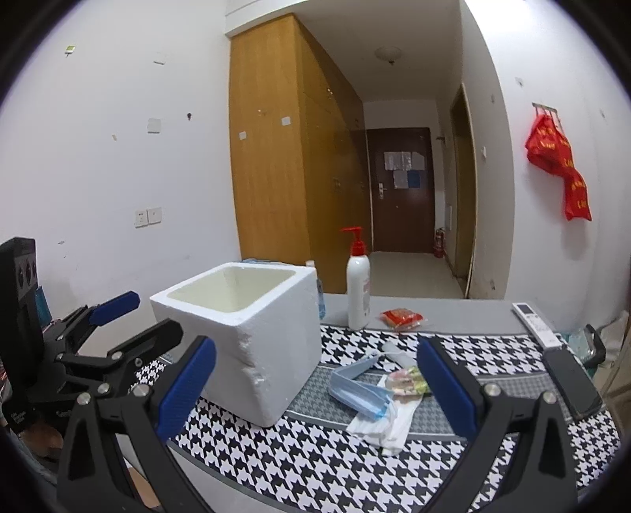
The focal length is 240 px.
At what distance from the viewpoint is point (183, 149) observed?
1.199 metres

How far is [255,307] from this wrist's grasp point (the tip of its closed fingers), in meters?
0.125

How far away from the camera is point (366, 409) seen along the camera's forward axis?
0.249 meters

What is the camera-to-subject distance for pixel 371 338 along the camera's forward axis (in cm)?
44.0

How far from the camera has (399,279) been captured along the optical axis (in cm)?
271.9

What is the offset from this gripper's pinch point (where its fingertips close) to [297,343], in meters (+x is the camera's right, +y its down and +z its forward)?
(-0.026, 0.060, 0.174)

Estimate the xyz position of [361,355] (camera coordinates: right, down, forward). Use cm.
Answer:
(7.9, 14.9, 39.3)

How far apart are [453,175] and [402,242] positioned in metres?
1.533

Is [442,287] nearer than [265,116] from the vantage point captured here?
No

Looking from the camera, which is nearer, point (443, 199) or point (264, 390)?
point (264, 390)

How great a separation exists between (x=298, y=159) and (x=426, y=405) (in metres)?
1.495

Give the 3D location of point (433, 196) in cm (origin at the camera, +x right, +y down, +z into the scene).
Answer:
(184.5, -113.3, 337.9)

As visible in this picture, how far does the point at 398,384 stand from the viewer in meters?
0.276

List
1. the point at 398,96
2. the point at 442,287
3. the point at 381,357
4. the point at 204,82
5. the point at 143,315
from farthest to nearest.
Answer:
the point at 398,96, the point at 442,287, the point at 204,82, the point at 143,315, the point at 381,357

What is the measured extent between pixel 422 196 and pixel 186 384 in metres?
3.967

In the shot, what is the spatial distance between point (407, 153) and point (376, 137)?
0.556m

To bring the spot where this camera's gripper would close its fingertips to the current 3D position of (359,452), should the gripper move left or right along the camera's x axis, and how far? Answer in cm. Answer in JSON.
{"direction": "right", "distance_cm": 4.8}

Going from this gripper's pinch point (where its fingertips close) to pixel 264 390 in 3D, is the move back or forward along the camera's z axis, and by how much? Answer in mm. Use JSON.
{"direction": "forward", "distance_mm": 108}

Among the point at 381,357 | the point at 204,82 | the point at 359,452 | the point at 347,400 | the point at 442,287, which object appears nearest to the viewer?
the point at 359,452

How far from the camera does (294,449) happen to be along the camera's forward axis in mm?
223

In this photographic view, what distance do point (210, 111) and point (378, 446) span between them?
1.906 meters

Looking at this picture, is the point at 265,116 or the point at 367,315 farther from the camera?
the point at 265,116

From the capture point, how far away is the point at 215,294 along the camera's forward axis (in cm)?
37.8

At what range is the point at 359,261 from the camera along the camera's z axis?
17.38 inches

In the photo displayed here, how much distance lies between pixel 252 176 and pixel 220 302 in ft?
4.714

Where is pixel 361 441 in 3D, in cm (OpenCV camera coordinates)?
(5.3, 20.2, 22.7)

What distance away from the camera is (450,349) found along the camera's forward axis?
0.368 metres
